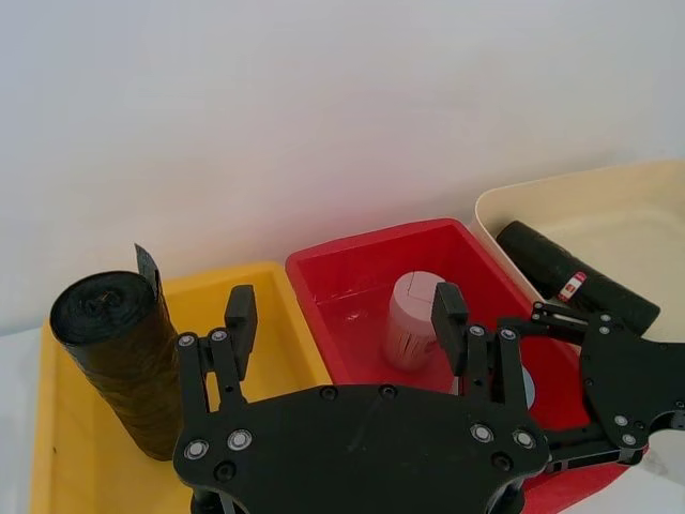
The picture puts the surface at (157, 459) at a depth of 31.7 centimetres.
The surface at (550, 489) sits 26.4 centimetres from the camera.
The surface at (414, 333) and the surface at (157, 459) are 21.9 centimetres apart.
